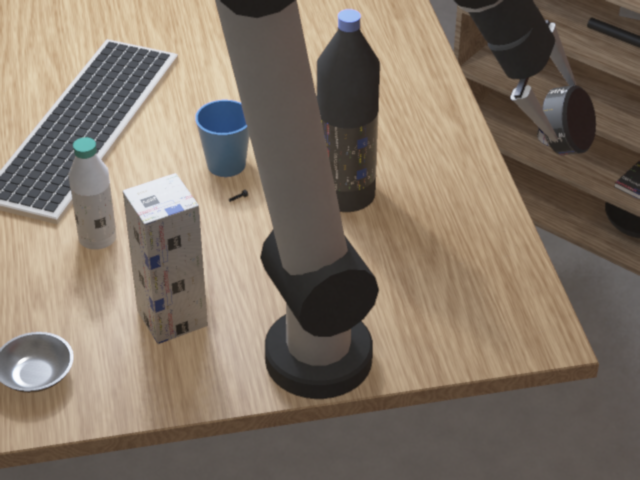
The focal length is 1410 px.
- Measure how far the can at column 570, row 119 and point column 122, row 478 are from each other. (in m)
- 1.49m
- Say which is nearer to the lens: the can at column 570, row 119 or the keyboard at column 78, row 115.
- the can
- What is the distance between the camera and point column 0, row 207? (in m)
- 2.05m
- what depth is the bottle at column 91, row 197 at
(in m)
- 1.93m
